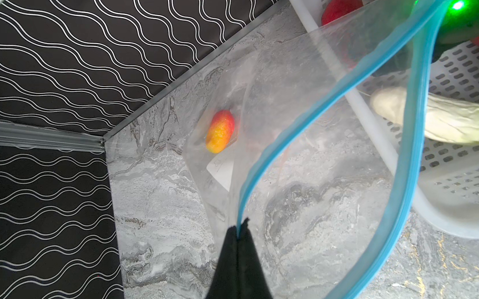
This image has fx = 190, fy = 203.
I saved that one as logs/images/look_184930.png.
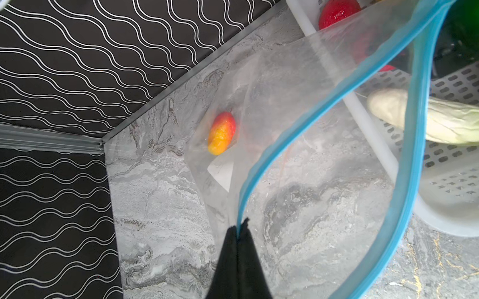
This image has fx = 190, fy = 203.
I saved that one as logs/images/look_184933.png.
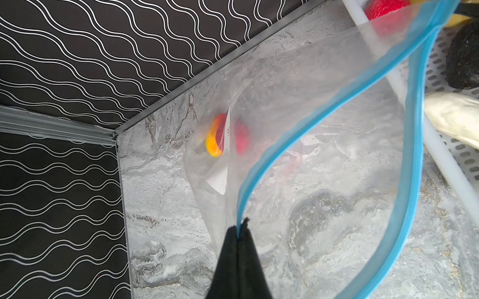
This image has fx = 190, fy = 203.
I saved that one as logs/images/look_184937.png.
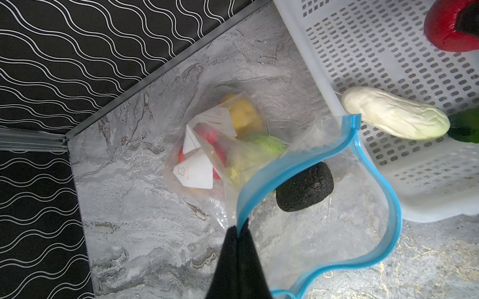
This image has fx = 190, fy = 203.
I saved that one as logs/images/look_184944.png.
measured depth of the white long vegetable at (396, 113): 9.8 in
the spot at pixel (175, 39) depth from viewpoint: 16.3 in
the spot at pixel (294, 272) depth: 13.0 in
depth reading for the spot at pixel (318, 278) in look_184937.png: 12.3 in
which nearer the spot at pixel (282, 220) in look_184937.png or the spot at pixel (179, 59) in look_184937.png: the spot at pixel (282, 220) in look_184937.png
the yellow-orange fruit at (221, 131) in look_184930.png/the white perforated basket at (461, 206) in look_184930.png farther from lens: the yellow-orange fruit
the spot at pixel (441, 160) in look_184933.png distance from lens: 10.1 in
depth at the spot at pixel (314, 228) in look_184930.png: 12.4 in
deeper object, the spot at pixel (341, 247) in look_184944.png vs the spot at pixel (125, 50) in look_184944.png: the spot at pixel (125, 50) in look_184944.png
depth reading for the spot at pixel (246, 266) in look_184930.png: 3.0 in
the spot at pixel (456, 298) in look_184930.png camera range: 9.7 in
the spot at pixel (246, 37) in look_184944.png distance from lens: 14.8 in
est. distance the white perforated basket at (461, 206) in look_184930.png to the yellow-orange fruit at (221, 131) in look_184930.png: 13.0 in
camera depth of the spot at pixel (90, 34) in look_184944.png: 13.2 in
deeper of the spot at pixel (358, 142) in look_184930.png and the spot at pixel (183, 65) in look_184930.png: the spot at pixel (183, 65) in look_184930.png
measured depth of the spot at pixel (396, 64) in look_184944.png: 11.6 in
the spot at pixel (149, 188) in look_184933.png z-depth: 18.6 in
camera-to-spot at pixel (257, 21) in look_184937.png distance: 15.6 in
